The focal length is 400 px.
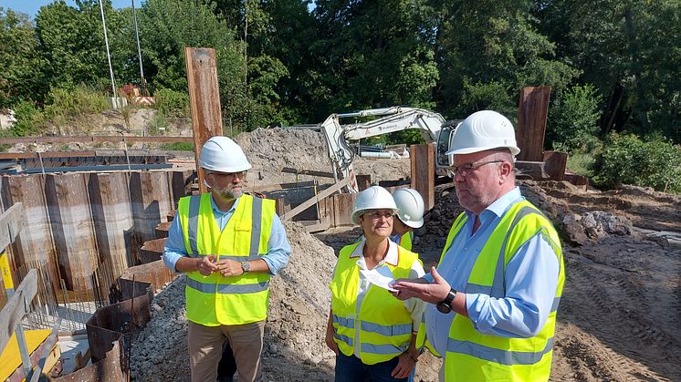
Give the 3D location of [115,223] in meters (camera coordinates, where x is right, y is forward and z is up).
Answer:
(-4.29, 7.61, -0.63)

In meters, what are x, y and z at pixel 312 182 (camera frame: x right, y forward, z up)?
(-0.87, 12.48, 0.26)

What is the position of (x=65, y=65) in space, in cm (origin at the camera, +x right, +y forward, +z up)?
(-1733, 2512, 793)

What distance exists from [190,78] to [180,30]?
2505 centimetres

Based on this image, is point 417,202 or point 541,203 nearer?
point 417,202

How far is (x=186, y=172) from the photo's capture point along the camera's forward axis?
9.26 metres

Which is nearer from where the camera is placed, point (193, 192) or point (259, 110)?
point (193, 192)

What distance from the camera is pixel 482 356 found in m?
1.64

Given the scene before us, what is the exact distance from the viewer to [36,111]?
68.0 ft

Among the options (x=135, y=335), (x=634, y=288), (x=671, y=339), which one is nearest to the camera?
(x=135, y=335)

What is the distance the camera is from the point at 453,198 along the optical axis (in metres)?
9.48

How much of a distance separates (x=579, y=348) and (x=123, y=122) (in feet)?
71.5

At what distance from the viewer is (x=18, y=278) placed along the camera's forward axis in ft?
24.8

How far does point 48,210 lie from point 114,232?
1.24 meters

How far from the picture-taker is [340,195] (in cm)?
1060

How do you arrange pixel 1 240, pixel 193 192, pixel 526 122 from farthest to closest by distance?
pixel 526 122
pixel 193 192
pixel 1 240

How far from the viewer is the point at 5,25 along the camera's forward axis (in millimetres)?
28188

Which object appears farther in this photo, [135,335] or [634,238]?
[634,238]

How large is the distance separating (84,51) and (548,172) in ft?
91.4

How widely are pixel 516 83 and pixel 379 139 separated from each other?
8.87m

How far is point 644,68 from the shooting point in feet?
68.1

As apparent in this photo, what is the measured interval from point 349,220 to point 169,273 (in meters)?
5.75

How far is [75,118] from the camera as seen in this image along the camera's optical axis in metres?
20.0
